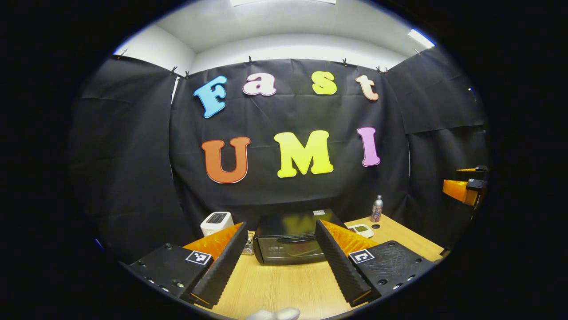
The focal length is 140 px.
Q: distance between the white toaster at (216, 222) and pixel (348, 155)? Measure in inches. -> The vector from the white toaster at (216, 222) to pixel (348, 155) has a length of 32.5 in.
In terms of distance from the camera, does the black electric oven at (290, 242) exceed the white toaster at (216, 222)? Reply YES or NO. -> NO
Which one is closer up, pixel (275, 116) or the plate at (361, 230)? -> Between pixel (275, 116) and the plate at (361, 230), the lens is nearest to the plate at (361, 230).
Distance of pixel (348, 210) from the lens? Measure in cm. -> The camera is separated from pixel (348, 210) by 78.5 cm.
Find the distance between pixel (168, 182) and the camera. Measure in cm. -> The distance between the lens and pixel (168, 182) is 62.4 cm.
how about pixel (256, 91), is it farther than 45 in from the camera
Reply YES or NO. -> NO
